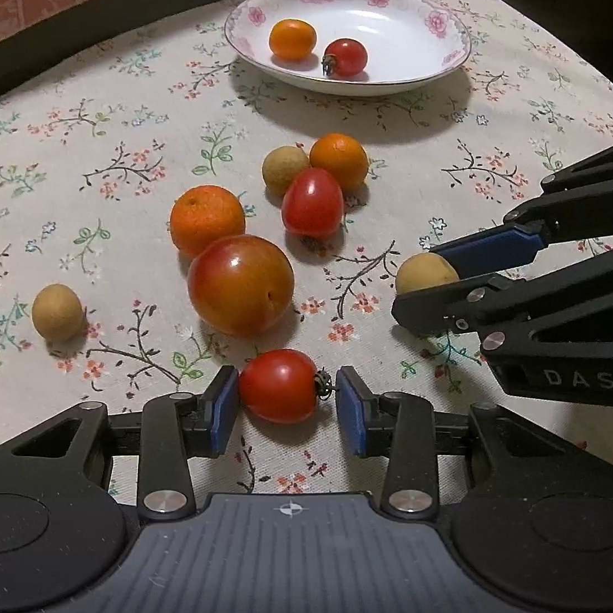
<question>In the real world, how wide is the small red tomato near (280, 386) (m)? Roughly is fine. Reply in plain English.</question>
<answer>I'd say 0.03 metres.</answer>
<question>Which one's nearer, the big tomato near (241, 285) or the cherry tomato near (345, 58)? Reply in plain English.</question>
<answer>Should be the big tomato.</answer>
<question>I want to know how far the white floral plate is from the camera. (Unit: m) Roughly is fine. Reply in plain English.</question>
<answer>About 0.27 metres.</answer>
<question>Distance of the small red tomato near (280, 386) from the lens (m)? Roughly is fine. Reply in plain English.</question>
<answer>I'd estimate 0.14 metres.</answer>
